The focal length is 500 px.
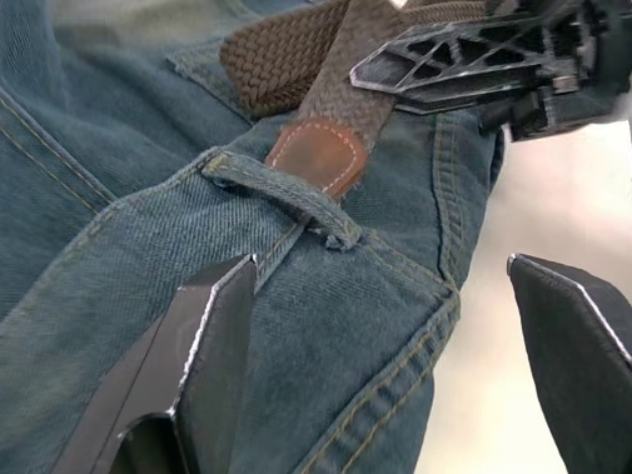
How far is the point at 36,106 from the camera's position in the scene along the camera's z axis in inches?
6.83

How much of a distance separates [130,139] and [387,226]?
100 millimetres

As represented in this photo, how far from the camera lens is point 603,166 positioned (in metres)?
0.293

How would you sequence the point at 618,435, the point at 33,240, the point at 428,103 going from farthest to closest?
1. the point at 428,103
2. the point at 33,240
3. the point at 618,435

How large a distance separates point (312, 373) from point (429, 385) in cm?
3.9

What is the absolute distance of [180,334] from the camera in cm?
6.9

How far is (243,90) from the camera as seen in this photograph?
218mm

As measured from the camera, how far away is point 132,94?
0.661 feet

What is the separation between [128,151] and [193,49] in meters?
0.083

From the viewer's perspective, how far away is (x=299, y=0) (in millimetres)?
312

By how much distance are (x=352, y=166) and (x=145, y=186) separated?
0.070 meters

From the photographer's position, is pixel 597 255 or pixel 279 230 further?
pixel 597 255

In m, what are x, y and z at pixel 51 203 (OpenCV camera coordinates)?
(-0.079, -0.010, 0.153)

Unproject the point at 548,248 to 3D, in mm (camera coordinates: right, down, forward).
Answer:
(106, 5, 220)

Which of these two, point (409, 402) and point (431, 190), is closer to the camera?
point (409, 402)

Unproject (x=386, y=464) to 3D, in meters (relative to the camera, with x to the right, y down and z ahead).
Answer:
(0.019, 0.062, 0.134)

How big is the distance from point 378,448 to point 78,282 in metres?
0.095

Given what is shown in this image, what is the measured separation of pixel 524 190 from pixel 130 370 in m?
0.230

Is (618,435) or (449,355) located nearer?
(618,435)

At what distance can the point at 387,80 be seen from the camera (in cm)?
18.7

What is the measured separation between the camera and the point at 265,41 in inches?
8.54

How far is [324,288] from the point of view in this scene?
158mm

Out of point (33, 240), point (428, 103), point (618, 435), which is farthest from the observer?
point (428, 103)
